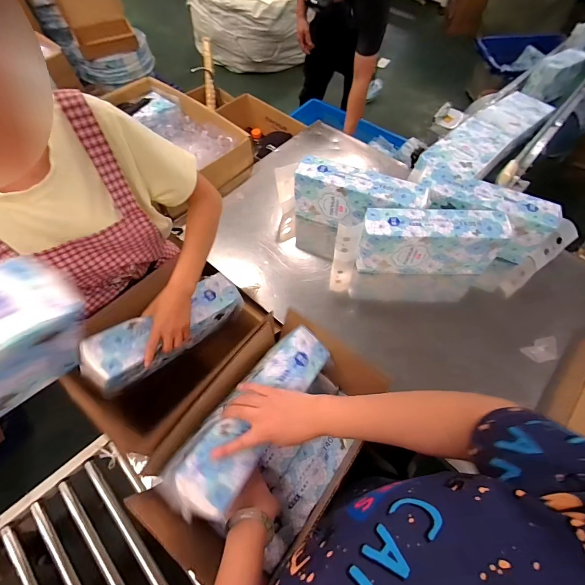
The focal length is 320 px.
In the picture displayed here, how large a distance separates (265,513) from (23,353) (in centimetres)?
40.9

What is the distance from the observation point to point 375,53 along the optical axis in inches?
53.07

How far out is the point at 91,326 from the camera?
63.8cm

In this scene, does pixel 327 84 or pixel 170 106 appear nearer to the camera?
pixel 170 106

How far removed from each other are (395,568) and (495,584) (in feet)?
0.244

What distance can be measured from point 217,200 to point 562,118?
1367 mm

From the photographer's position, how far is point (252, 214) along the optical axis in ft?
3.250

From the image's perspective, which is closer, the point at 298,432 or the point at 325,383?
the point at 298,432

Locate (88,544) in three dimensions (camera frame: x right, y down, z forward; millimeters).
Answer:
(-546, 679, 894)

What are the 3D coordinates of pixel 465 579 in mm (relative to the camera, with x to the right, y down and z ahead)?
(117, 193, 212)

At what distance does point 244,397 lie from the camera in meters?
0.517

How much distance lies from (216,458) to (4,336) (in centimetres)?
30.8

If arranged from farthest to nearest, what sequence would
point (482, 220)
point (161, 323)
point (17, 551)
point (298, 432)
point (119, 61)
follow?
point (119, 61) → point (17, 551) → point (482, 220) → point (161, 323) → point (298, 432)

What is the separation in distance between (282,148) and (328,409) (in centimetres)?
94.4

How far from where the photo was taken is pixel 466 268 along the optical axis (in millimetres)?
845

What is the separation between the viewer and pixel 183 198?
65.4cm

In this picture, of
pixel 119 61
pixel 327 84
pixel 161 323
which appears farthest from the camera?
pixel 119 61

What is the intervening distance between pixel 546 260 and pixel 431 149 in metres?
0.434

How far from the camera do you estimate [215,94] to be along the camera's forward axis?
1.709 meters

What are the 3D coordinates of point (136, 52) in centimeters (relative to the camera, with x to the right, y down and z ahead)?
(-106.8, -164.7, 225.9)

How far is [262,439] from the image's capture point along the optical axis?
49.7 cm

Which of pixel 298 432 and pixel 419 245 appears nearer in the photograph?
pixel 298 432

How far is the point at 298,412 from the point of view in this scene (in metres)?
0.510
